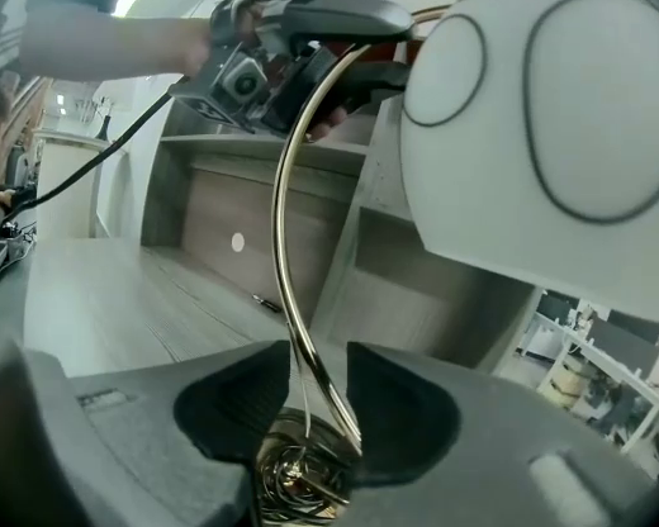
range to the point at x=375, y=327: 368 mm
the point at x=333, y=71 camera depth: 86 mm
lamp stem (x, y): x=278, y=213
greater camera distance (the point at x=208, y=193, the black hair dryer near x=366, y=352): not in the image
